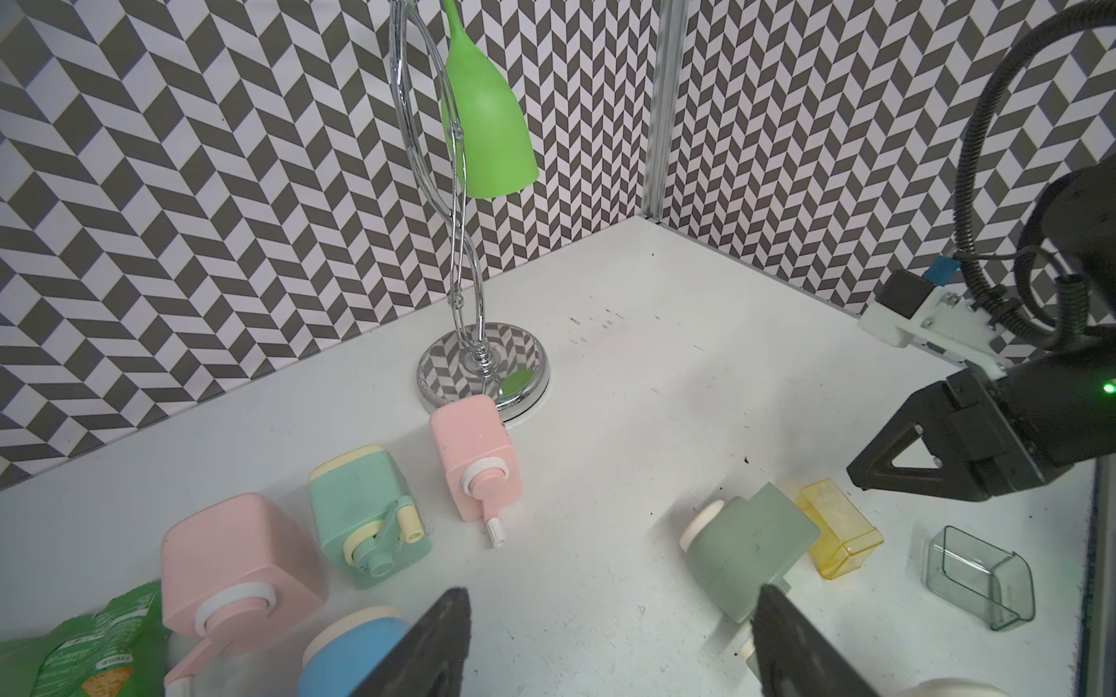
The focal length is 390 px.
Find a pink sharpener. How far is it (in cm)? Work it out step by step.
Pixel: (467, 427)
Endpoints: (459, 401), (504, 538)
Size in the image = √((504 - 459)² + (538 - 401)²) = 144 px
Actual size ≈ 11.3 cm
Distance from the camera = focal length × actual size / size in the image = 390 × 11.3 / 144 = 30.6 cm
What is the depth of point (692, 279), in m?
0.615
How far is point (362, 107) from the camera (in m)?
0.411
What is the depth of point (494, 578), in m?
0.305
